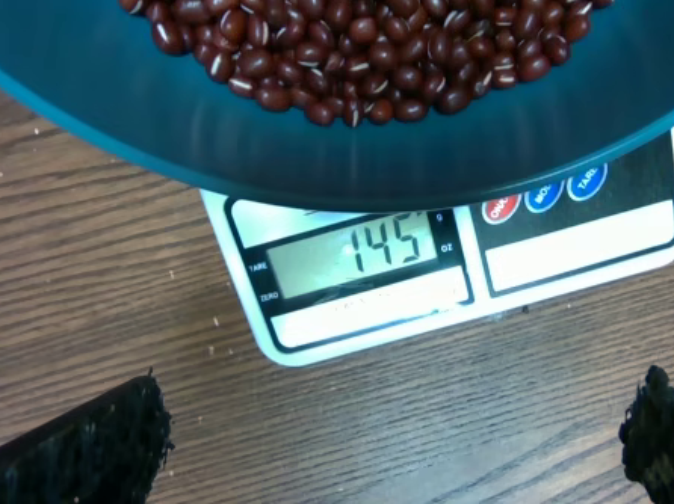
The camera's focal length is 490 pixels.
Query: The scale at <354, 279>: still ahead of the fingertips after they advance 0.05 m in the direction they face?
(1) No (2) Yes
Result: 2
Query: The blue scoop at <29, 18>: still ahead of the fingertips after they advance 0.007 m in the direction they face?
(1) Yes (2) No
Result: 1
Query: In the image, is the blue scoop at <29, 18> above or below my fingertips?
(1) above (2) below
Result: 1
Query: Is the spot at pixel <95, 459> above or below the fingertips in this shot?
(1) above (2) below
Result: 2
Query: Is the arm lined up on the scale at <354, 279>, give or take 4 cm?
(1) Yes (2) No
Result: 1
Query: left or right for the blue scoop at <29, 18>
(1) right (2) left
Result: 2
